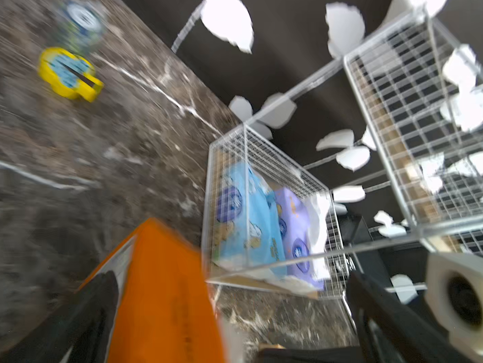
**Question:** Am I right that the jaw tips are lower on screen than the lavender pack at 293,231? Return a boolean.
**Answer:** True

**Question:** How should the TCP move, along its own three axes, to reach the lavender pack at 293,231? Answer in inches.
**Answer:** Right: 3.5 in, then down: 6.7 in, then forward: 8.0 in

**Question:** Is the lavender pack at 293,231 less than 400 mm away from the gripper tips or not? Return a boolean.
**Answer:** True

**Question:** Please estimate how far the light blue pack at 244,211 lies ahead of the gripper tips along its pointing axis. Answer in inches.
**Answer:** 6.7 in

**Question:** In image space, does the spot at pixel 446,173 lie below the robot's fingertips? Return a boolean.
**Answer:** False

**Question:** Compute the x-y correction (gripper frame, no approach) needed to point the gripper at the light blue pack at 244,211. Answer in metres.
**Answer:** Right: 0.010 m, then down: 0.107 m

